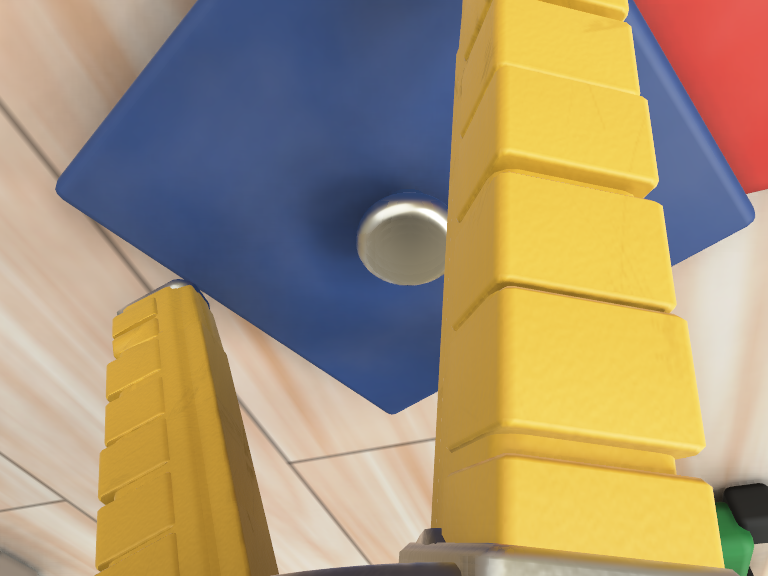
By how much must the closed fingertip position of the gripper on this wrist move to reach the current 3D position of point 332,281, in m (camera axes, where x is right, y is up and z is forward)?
(-0.023, -0.011, 0.025)

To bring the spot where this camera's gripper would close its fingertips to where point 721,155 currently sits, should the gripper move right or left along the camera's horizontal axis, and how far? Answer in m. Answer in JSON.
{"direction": "right", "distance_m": 0.076}

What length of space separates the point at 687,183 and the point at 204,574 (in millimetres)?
138

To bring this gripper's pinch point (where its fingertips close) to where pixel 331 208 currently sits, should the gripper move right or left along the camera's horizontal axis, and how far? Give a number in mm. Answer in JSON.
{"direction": "left", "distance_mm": 22}

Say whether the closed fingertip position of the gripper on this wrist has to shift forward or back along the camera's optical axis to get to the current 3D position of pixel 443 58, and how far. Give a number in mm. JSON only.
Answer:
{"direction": "back", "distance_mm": 19}

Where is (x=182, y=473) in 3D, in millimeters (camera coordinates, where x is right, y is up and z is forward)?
(-35, -33, 98)

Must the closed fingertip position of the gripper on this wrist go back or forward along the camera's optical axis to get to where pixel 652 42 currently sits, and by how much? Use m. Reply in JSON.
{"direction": "back", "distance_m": 0.020}

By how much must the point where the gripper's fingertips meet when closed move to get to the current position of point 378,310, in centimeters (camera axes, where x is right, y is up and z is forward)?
(-0.9, -2.0, 3.3)

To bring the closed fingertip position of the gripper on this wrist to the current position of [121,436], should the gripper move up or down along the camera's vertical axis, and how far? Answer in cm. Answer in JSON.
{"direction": "down", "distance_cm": 4.2}

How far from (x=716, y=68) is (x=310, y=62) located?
0.309ft

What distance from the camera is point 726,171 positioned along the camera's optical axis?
14.0 centimetres

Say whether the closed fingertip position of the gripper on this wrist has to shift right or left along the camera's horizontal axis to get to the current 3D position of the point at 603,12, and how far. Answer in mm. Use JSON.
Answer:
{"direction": "right", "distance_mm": 19}

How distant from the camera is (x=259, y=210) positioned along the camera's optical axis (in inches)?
5.86

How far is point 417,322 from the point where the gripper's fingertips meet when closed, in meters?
0.04

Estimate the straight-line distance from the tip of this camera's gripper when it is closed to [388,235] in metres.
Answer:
0.01

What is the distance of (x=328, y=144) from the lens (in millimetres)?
136

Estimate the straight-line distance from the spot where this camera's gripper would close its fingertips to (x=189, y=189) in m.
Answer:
0.06

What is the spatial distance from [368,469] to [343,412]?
5.1 centimetres

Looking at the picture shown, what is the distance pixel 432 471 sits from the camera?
292mm

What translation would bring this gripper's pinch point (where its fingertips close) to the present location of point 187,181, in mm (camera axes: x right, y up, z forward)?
(-58, 15, 3)
